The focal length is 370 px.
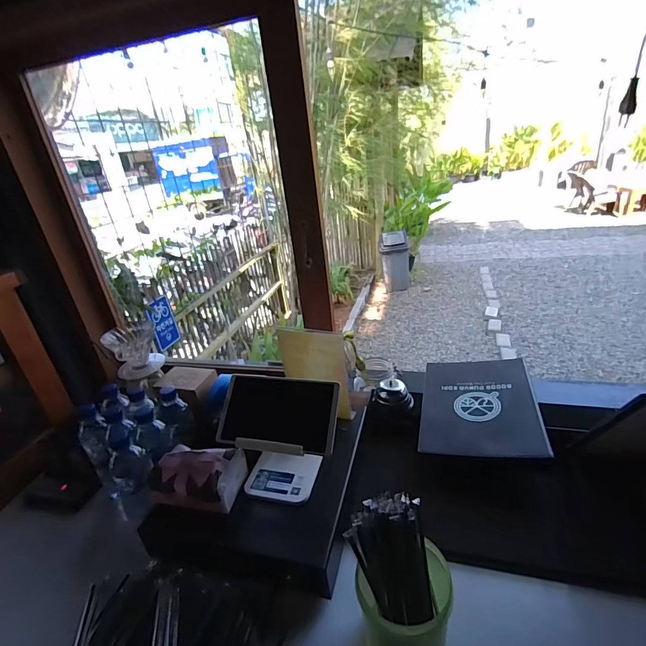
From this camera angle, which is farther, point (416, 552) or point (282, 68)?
point (282, 68)

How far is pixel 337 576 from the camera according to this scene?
588 mm

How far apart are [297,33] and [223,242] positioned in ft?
7.542

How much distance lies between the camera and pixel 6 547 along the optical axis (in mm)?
781

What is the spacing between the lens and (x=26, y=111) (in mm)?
819

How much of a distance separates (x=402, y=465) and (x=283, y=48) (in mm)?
810

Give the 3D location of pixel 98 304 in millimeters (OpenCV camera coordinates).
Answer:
(-622, -50, 1034)

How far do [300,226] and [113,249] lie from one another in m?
2.028

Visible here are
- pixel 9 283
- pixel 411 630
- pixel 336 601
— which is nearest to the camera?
pixel 411 630

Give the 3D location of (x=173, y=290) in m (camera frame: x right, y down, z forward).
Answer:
(-0.922, -0.203, 2.311)

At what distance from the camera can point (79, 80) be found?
1543mm

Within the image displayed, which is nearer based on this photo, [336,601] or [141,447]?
[336,601]

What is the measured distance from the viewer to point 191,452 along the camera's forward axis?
2.218ft

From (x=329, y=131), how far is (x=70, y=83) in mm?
1553

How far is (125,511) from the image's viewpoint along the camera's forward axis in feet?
2.617

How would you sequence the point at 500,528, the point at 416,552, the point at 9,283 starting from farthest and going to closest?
the point at 9,283
the point at 500,528
the point at 416,552

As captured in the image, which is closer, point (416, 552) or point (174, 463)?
point (416, 552)

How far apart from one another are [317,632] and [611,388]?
0.870m

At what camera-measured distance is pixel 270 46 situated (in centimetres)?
67.2

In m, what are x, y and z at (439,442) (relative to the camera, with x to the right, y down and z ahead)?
(0.233, 0.240, 0.748)

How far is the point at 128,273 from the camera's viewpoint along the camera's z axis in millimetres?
1213

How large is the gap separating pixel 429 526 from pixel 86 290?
1002 mm

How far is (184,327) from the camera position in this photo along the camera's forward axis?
2.424 m
